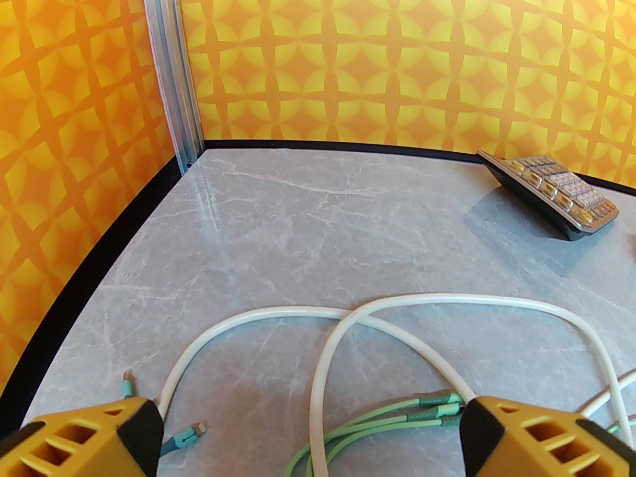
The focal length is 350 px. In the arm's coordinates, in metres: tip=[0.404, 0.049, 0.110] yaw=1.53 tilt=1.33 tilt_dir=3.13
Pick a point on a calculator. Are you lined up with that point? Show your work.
Calculator: pixel (583, 211)
Where the gripper would land if lowered vertically: (302, 474)
Error right in the picture ≈ 0.297 m
Error up in the picture ≈ 0.174 m
Picture right, in the arm's axes = (cos(yaw), sin(yaw)) = (cos(1.53), sin(1.53)) = (0.041, 0.999)
Picture up, in the arm's axes = (-sin(yaw), cos(yaw)) = (-0.999, 0.041)
Move = error right × picture right + error up × picture up = 0.297 × (0.041, 0.999) + 0.174 × (-0.999, 0.041) = (-0.162, 0.304) m
New position = tip + move = (0.404, 0.049) + (-0.162, 0.304) = (0.242, 0.353) m
Length of the move = √((-0.162)² + 0.304²) = 0.344 m
Lined up (within 0.02 m)? 0.344 ≥ 0.02, so no
